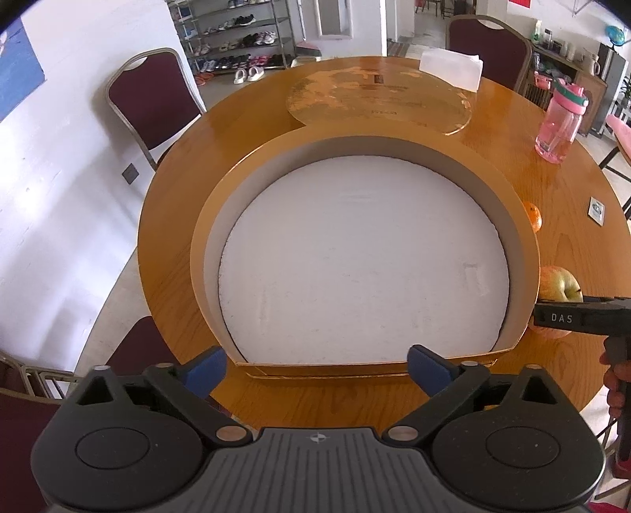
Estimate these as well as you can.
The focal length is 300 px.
[INFO] camera-to-pixel <560, 338> distance: 25 centimeters
[INFO] camera-to-pixel <409, 394> distance: 24 centimeters
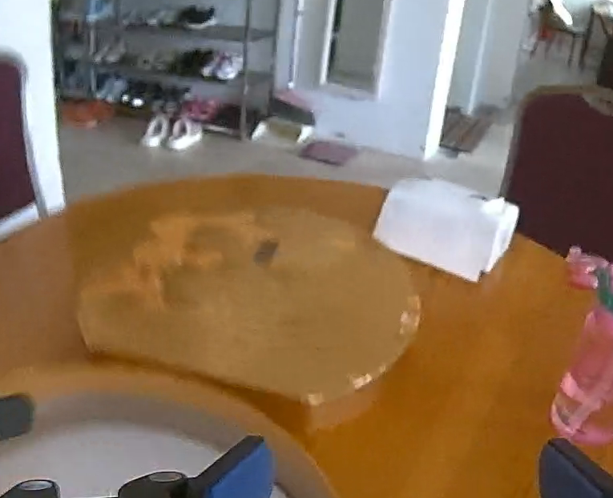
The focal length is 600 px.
[INFO] camera-to-pixel <497, 257> distance: 75 centimeters
[INFO] camera-to-pixel <424, 54> distance: 316 centimeters
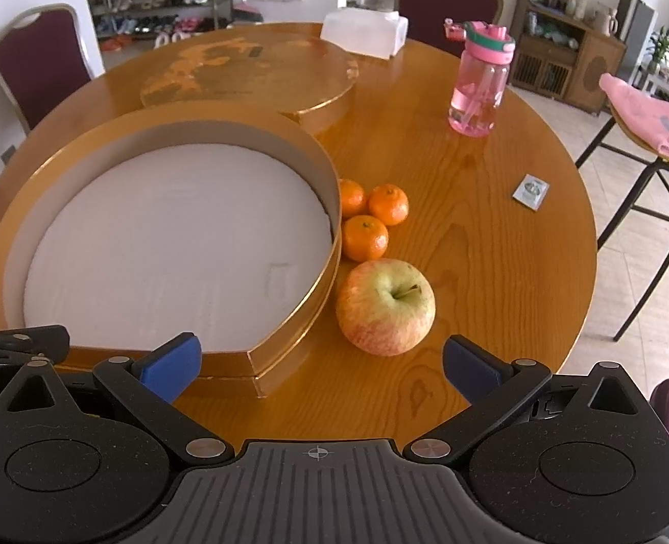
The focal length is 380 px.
[INFO] camera-to-pixel <295, 507> distance: 5 centimeters
[INFO] camera-to-pixel <350, 219> distance: 38 centimeters
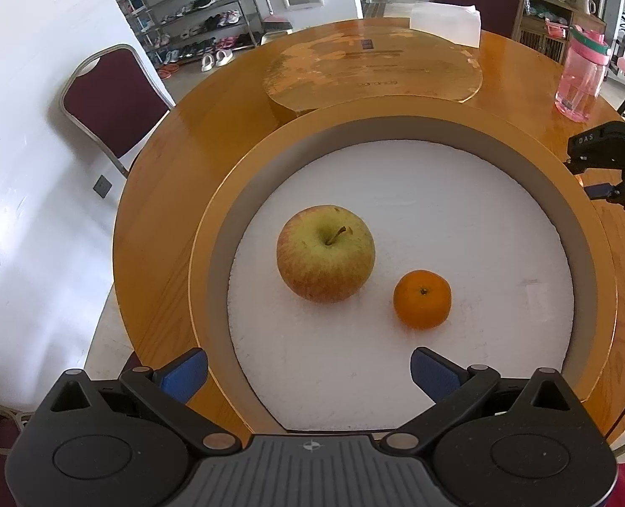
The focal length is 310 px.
[INFO] camera-to-pixel <424, 230> distance: 29 centimeters
[INFO] camera-to-pixel <315, 202> distance: 33 centimeters
